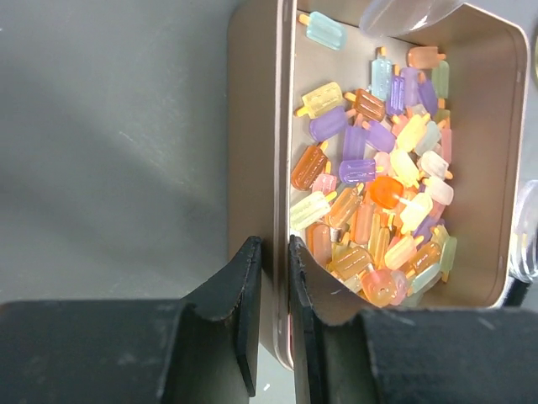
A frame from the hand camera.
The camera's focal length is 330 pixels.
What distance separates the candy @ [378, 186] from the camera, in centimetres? Measured from the camera, the candy @ [378, 186] is 21.4 cm away.
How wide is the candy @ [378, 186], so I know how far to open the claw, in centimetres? Side to side, the width of the candy @ [378, 186] is about 2.1 cm.
